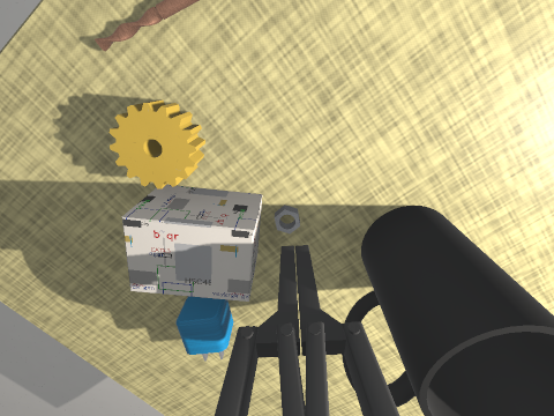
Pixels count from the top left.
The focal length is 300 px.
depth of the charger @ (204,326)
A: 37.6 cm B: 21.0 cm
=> B
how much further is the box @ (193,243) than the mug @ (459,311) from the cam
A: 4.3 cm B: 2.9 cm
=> A
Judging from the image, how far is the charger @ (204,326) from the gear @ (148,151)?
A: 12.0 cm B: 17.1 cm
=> A
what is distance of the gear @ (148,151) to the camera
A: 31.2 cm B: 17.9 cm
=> B
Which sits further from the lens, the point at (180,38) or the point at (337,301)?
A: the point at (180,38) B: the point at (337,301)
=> B
